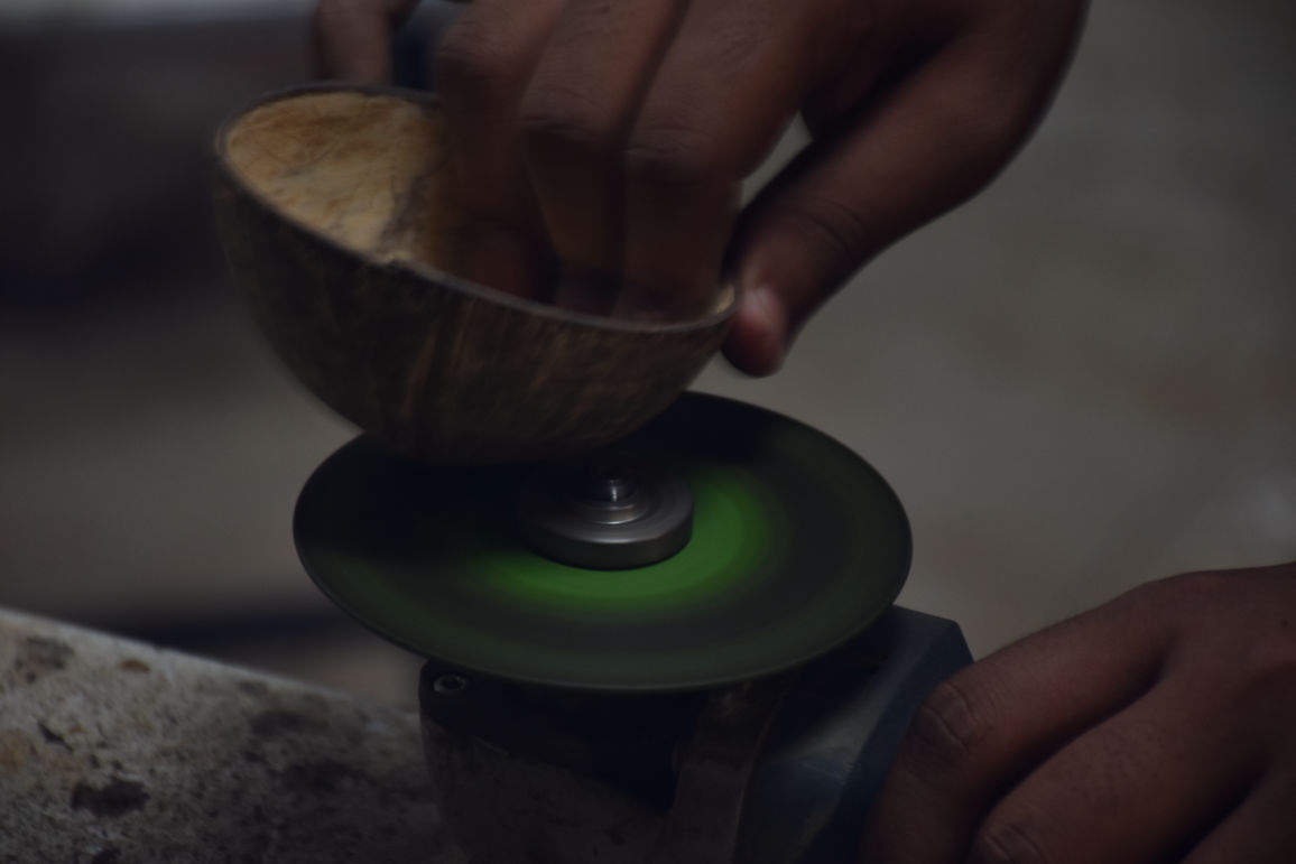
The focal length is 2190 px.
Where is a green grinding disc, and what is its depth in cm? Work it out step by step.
Pixel: (631, 622)
Opposite edges: (309, 570), (906, 549)
Apparent size = √((906 - 309)² + (570 - 549)²) = 597 px
True size ≈ 12.8 cm
Distance = focal length × true size / apparent size = 2190 × 12.8 / 597 = 47.0 cm
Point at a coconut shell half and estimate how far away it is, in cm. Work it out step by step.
Pixel: (399, 300)
Opposite edges: (216, 146), (621, 437)
Apparent size = √((621 - 216)² + (437 - 146)²) = 499 px
True size ≈ 9.8 cm
Distance = focal length × true size / apparent size = 2190 × 9.8 / 499 = 43.0 cm
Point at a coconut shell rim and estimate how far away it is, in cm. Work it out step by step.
Pixel: (423, 268)
Opposite edges: (221, 124), (722, 323)
Apparent size = √((722 - 221)² + (323 - 124)²) = 539 px
True size ≈ 10.3 cm
Distance = focal length × true size / apparent size = 2190 × 10.3 / 539 = 41.8 cm
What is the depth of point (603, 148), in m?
0.438
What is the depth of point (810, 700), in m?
0.463
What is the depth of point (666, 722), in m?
0.462
